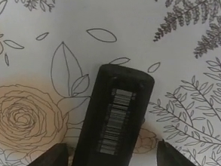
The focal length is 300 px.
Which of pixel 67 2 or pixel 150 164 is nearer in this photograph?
pixel 67 2

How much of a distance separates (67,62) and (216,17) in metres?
0.06

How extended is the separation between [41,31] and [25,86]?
0.089 ft

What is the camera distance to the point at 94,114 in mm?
128

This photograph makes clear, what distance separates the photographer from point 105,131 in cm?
12.9

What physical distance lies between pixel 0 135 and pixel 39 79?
0.127ft

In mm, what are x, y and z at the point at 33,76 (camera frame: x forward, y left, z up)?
(132, 34, 3)

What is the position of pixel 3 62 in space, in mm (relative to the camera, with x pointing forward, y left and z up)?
(129, 46, 9)

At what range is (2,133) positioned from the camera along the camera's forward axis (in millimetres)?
146

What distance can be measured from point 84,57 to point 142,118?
0.04 m

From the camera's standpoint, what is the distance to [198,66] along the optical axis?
12.9cm

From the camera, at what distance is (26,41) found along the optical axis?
0.411ft

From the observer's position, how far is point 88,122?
131 mm

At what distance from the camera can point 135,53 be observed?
0.416 feet

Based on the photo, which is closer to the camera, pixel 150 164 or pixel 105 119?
pixel 105 119

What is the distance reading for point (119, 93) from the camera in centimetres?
12.3

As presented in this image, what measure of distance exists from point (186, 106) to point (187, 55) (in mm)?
25

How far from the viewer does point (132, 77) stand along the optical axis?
12.2cm

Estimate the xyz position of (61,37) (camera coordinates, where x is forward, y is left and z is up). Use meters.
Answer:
(0.124, 0.020, 0.018)

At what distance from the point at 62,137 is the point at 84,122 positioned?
0.066 feet

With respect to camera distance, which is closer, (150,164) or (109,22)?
(109,22)
